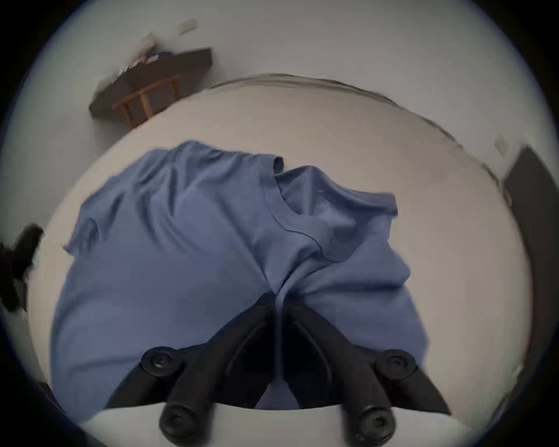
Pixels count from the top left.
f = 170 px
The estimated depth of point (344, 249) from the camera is 14.5 cm.
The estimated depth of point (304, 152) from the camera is 23.8 cm.
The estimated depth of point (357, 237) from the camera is 15.4 cm.
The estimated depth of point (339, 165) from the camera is 22.2 cm.
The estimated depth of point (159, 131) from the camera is 33.2 cm.
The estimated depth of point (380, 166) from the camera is 23.0 cm.
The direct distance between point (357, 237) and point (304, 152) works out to 15.5 cm.
